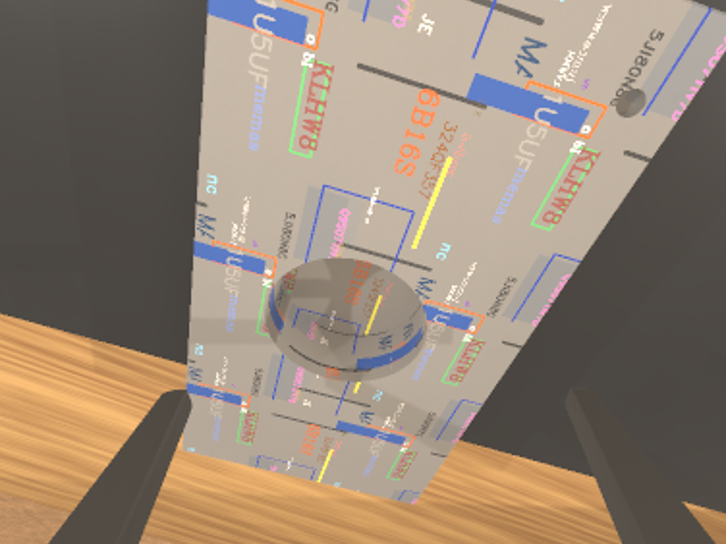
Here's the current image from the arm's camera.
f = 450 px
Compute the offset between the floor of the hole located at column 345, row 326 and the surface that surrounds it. 0.9 in
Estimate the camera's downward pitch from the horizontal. 54 deg
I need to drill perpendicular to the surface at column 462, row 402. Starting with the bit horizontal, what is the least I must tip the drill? 90 deg
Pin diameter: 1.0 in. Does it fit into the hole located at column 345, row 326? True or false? True
